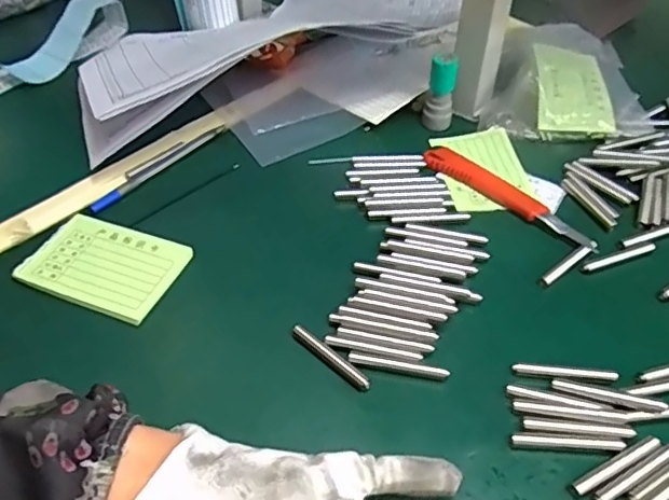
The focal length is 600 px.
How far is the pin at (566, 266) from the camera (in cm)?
40.9
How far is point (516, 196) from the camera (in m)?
0.453
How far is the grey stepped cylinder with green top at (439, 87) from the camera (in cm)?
50.9
